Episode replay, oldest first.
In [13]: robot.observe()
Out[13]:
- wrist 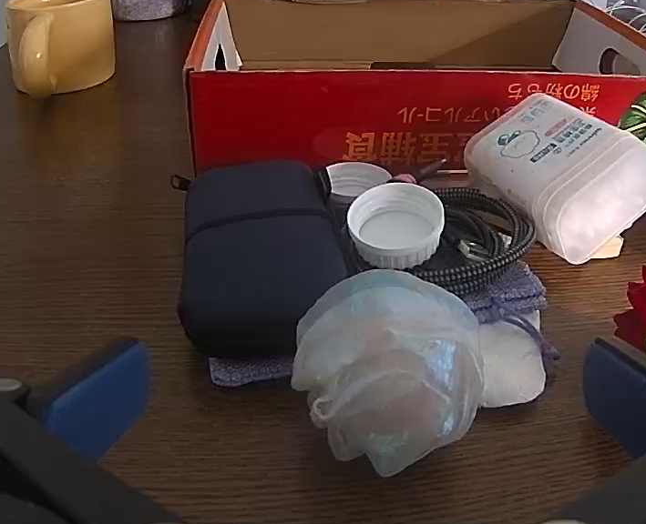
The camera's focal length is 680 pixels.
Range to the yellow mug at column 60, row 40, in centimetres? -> about 50.4 centimeters
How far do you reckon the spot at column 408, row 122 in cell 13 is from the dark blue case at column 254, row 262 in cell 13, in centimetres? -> about 14.6 centimeters
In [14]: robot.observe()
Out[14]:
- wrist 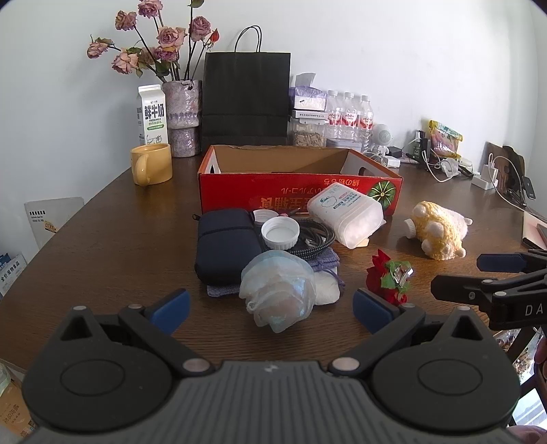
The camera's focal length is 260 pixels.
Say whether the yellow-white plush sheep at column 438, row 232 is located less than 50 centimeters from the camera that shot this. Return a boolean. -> true
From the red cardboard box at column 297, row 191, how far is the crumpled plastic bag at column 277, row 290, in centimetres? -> about 21.7 centimeters
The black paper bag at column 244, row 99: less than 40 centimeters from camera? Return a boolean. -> false
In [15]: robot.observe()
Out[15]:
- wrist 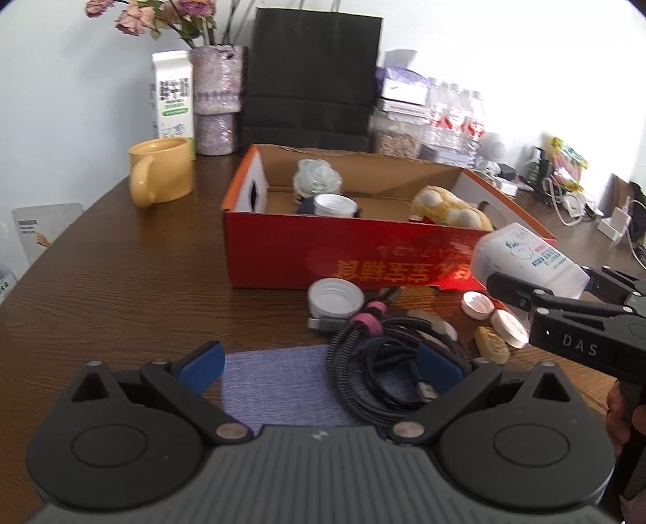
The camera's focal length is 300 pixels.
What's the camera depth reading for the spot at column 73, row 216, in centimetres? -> about 72.0 centimeters
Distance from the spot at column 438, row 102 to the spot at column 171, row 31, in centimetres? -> about 66.6 centimeters
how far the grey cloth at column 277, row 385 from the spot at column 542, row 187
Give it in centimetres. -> about 88.7 centimeters
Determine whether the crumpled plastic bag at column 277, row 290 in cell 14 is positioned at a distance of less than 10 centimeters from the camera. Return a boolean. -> false
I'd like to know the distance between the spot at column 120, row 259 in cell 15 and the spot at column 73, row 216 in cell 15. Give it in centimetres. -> about 76.3 centimeters
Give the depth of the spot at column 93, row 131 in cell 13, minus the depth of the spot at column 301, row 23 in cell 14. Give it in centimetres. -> -17.8 centimeters
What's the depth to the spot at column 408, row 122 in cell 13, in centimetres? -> about 37.5 centimeters
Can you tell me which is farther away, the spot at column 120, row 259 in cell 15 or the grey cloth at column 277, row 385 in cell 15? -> the spot at column 120, row 259 in cell 15
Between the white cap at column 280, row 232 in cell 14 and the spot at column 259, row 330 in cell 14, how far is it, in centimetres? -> about 11.0 centimeters
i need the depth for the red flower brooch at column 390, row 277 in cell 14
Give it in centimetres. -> about 21.6 centimeters
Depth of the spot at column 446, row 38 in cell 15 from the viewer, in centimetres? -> about 52.3 centimeters
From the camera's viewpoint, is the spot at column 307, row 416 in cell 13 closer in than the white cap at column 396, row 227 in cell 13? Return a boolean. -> true
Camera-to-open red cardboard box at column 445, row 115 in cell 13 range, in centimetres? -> about 37.5 centimeters
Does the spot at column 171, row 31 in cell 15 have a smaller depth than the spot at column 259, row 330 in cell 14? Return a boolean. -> false
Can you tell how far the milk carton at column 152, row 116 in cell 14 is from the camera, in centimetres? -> about 60.5 centimeters
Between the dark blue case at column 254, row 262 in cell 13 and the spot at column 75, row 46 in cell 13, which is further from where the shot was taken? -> the spot at column 75, row 46 in cell 13
